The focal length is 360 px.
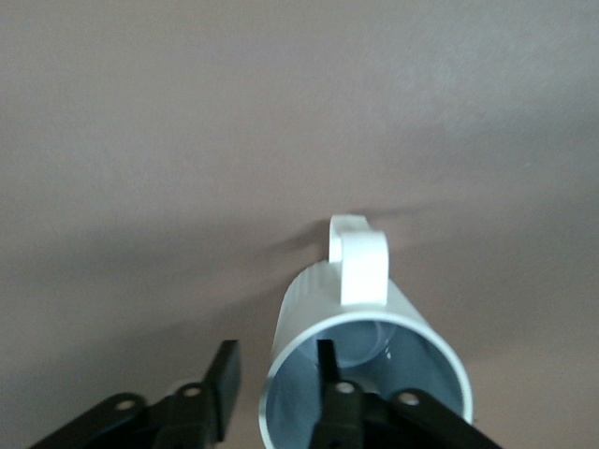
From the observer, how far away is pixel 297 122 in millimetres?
212

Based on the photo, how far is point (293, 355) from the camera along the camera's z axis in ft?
0.639

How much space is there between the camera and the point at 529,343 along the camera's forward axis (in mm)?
234

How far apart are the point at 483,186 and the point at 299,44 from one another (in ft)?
0.448

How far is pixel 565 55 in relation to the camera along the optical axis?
0.204 metres

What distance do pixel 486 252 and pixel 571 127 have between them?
0.087 metres

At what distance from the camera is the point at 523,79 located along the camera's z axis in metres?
0.206

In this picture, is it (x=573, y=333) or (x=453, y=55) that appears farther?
(x=573, y=333)

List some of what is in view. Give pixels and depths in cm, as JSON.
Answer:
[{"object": "cup", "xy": [365, 327], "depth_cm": 21.3}]

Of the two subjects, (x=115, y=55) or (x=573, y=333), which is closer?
(x=115, y=55)

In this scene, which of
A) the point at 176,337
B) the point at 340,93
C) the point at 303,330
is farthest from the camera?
the point at 176,337

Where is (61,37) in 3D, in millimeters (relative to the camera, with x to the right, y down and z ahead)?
(-136, -107, 203)

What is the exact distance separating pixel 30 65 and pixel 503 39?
0.270 metres

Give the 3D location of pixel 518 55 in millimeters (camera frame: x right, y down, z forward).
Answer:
(124, -97, 204)

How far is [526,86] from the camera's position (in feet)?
0.679

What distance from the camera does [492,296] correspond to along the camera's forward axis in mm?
229

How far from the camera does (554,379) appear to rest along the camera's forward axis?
0.781 feet

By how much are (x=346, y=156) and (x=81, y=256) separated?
175 millimetres
